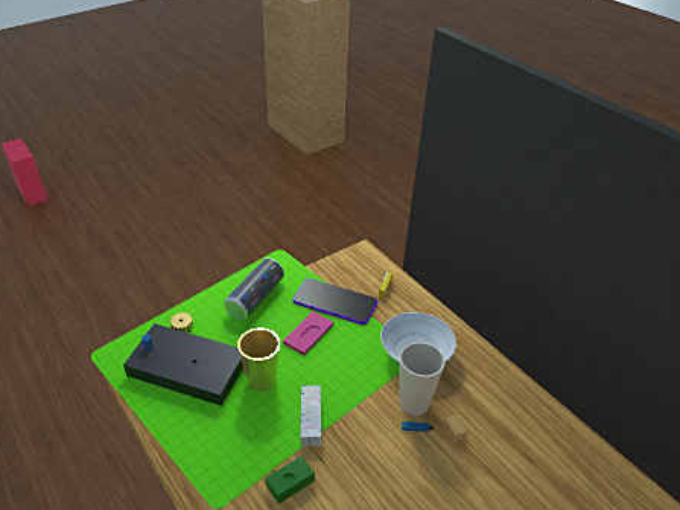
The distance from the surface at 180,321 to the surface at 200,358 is 4.3 inches.
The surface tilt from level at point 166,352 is 0 deg.
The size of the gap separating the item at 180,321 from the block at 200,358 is 0.5 inches.
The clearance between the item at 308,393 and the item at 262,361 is 1.8 inches.
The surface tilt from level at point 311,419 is 0 deg.
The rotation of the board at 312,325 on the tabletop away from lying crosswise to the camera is 56 deg.
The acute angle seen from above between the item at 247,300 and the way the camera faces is 26 deg.
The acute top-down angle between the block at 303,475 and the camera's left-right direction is 37 deg.
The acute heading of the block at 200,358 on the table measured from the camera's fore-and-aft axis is 74 deg.
